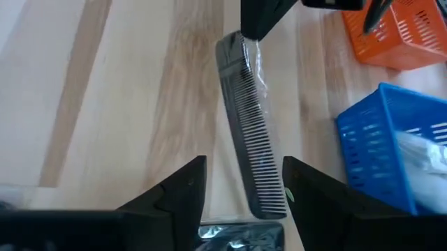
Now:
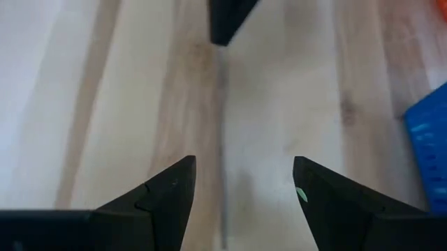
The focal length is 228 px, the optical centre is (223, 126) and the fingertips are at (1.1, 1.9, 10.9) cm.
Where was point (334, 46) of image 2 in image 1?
[296, 62]
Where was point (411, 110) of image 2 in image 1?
[341, 115]
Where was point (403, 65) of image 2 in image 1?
[334, 83]
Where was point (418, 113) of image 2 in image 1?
[346, 118]
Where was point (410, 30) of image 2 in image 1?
[338, 59]
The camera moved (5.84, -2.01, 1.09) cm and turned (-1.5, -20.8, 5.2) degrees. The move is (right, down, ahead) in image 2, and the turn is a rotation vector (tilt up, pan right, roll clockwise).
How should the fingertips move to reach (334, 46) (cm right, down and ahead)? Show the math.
Match in image 1: (296, 62)
Lens distortion: small
With the camera's turn undone = (296, 62) rotated by (1.5, 20.8, -5.2) degrees = (397, 29)
Disparity in x = 397 - 334 = 63 px
Pixels from centre = 397 - 223 = 174 px
Depth = (focal length * move right - pixels from centre * move ahead) / disparity = (228 * 5.84 - 174 * 1.09) / 63 = (1331.52 - 189.66) / 63 = 1141.86 / 63 = 18.1 cm
Right of the camera = (x - centre x) * depth / focal length = (334 - 223) * 18.1 / 228 = 8.8 cm
Down from the camera = (y - centre y) * depth / focal length = (46 - 126) * 18.1 / 228 = -6.4 cm
Offset = (right, down, depth) - fingertips = (8.8, -6.4, 18.1) - (1.1, 1.9, 10.9) = (7.7, -8.3, 7.2) cm
Would the fingertips close on that exact spot? no
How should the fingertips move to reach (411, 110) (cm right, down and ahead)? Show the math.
Match in image 1: (341, 115)
Lens distortion: small
With the camera's turn undone = (341, 115) rotated by (1.5, 20.8, -5.2) degrees = (476, 85)
Disparity in x = 476 - 411 = 65 px
Pixels from centre = 476 - 223 = 253 px
Depth = (focal length * move right - pixels from centre * move ahead) / disparity = (228 * 5.84 - 253 * 1.09) / 65 = (1331.52 - 275.77) / 65 = 1055.75 / 65 = 16.2 cm
Right of the camera = (x - centre x) * depth / focal length = (411 - 223) * 16.2 / 228 = 13.4 cm
Down from the camera = (y - centre y) * depth / focal length = (110 - 126) * 16.2 / 228 = -1.1 cm
Offset = (right, down, depth) - fingertips = (13.4, -1.1, 16.2) - (1.1, 1.9, 10.9) = (12.3, -3.0, 5.3) cm
Would the fingertips close on that exact spot? no
